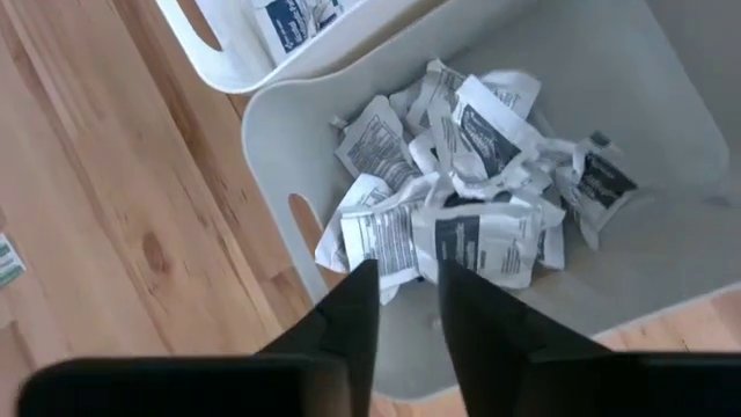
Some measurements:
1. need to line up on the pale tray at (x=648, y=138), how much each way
12.3cm right and 2.4cm up
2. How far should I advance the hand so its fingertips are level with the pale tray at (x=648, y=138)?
~8.8cm
